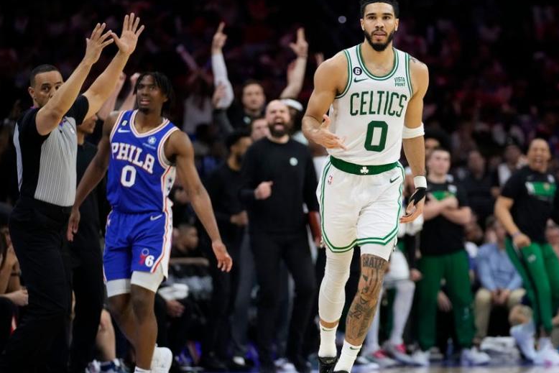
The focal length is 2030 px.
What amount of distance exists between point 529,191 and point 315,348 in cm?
268

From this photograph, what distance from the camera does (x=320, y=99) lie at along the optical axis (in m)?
11.2

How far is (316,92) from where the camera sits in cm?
1118

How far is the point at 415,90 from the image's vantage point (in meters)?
11.4

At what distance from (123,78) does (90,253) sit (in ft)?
4.52

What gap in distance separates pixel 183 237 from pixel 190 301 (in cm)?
179

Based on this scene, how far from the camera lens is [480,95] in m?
29.4

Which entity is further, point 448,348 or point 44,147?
point 448,348

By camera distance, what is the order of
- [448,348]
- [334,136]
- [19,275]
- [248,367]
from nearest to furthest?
[334,136] → [19,275] → [248,367] → [448,348]

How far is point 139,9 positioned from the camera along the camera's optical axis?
27230 mm

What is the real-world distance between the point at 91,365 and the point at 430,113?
13.3 m

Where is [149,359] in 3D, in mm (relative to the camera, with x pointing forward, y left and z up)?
(12162, 781, -1036)

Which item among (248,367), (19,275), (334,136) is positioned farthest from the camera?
(248,367)

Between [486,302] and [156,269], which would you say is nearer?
[156,269]

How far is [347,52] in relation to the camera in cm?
1139

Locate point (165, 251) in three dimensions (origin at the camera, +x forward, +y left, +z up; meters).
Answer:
(12.16, 0.68, -0.39)

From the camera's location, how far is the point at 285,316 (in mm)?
18788

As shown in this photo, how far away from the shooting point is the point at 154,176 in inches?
481

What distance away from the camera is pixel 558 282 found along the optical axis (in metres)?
19.6

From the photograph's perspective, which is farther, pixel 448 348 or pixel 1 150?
pixel 448 348

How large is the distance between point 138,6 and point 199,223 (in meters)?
8.82

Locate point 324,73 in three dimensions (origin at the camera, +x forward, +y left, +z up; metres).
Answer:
(11.17, -0.25, 0.62)

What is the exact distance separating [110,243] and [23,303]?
2.00m
